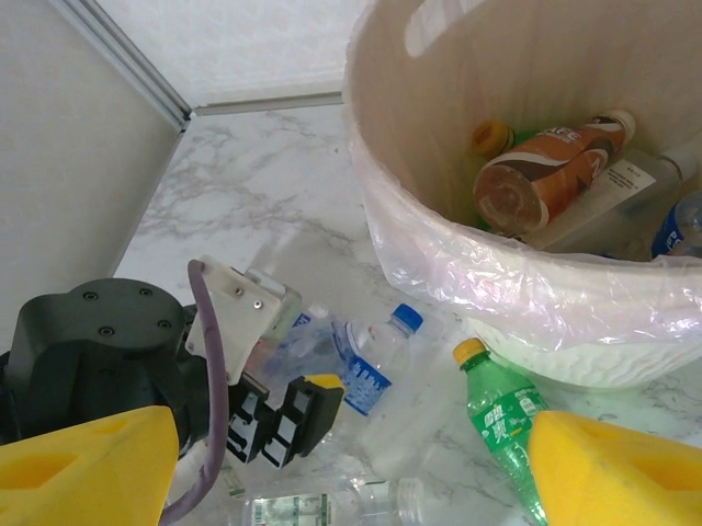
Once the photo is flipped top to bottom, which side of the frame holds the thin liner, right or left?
right
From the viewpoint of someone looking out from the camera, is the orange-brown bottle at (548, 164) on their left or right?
right
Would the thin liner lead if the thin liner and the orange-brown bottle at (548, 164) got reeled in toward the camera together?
yes
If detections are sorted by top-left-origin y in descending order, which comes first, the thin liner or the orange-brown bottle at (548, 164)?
the thin liner
